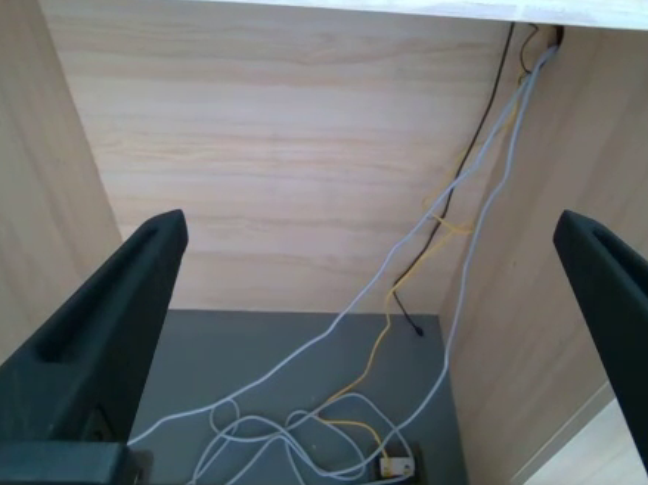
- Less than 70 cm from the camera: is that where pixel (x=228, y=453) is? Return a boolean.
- false
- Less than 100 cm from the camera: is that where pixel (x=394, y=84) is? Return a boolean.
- true
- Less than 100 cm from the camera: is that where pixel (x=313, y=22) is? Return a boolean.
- true
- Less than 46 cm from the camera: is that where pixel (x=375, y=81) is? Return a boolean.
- false
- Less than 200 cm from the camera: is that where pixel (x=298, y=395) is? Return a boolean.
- true
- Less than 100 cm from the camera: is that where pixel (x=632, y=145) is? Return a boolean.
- true
